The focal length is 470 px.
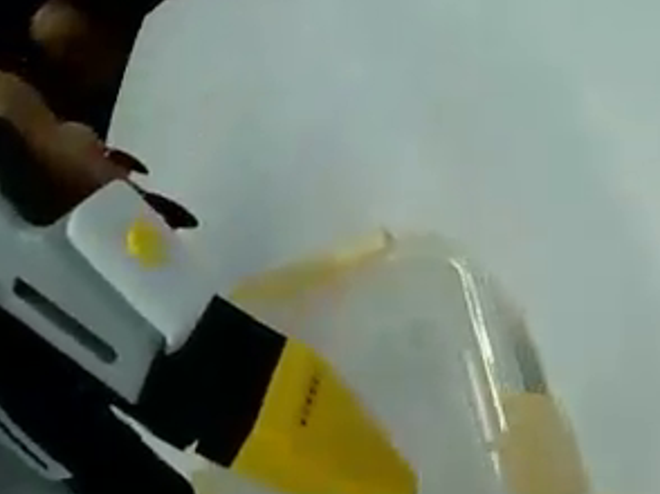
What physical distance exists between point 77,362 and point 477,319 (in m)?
0.158

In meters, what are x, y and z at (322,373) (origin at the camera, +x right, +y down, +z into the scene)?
(-0.002, 0.026, 0.095)

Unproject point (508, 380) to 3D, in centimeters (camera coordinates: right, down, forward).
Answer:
(7.0, 5.4, 17.3)

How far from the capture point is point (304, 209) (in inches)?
10.28

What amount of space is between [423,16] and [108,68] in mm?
719

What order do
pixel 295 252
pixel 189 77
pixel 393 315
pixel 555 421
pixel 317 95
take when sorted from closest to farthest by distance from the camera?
pixel 555 421 → pixel 393 315 → pixel 295 252 → pixel 317 95 → pixel 189 77

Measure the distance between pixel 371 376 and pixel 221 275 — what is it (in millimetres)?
117

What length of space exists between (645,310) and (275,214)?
0.653 feet

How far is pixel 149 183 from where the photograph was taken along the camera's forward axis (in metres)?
0.360

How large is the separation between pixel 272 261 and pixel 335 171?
0.060m

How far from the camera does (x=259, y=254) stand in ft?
0.874

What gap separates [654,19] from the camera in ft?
0.650

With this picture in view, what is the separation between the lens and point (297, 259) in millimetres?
250

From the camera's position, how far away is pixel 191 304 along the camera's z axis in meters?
0.079

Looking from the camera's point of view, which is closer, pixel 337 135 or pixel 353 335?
pixel 353 335

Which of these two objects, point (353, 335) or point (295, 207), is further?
point (295, 207)

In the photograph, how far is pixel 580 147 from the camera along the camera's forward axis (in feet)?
0.637

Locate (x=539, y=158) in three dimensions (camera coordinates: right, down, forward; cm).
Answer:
(9.6, -4.3, 20.2)

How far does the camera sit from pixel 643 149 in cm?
17.8

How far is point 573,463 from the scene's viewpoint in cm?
14.8

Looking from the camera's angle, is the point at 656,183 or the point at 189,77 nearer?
the point at 656,183

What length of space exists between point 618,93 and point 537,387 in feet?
0.493

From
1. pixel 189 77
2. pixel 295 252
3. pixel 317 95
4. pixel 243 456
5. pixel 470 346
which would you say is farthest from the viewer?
pixel 189 77
